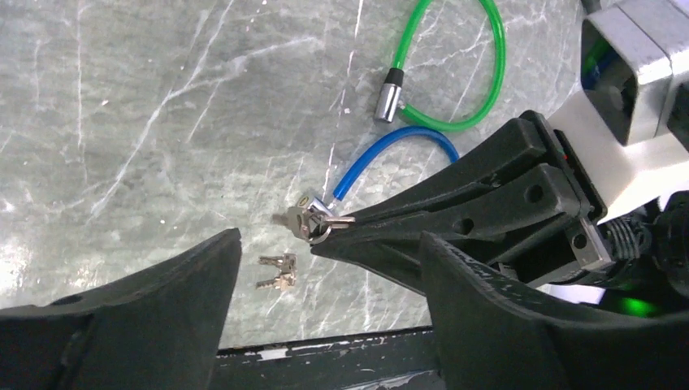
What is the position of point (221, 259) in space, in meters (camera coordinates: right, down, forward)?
(-0.043, 0.022, 0.124)

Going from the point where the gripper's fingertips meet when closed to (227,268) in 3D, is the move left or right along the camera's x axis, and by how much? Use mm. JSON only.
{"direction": "left", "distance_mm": 38}

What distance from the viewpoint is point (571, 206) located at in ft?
0.448

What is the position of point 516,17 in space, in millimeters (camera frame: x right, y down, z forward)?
(261, -271, 524)

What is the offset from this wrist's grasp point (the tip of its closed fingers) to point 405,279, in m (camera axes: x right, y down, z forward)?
(0.042, 0.030, 0.051)

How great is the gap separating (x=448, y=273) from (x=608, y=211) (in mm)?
88

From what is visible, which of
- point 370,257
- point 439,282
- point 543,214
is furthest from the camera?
point 370,257

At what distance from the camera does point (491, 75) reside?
1.668 ft

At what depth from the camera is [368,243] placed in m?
0.186

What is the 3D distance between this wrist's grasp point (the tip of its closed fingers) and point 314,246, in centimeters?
4.3

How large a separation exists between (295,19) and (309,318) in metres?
0.306

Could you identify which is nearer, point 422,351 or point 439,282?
point 439,282

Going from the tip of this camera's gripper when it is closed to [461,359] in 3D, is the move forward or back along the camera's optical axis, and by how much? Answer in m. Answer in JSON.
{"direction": "back", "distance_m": 0.054}

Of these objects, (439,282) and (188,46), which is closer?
(439,282)

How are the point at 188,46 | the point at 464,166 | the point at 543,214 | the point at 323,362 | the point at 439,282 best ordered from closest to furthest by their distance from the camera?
the point at 439,282, the point at 543,214, the point at 464,166, the point at 188,46, the point at 323,362

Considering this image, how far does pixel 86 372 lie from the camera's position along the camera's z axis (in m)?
0.061

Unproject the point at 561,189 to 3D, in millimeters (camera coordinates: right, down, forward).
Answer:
(87, -3, 138)

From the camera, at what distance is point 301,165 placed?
0.353m

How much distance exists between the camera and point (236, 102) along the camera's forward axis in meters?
0.308

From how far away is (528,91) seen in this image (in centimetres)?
57.1

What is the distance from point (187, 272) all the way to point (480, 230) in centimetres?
11.9

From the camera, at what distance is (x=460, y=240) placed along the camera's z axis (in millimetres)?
169

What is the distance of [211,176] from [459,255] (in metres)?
0.248

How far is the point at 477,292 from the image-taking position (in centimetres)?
8.4

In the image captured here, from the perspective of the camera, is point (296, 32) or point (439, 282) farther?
point (296, 32)

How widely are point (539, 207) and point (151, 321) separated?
13.8 centimetres

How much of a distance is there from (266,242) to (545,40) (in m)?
0.564
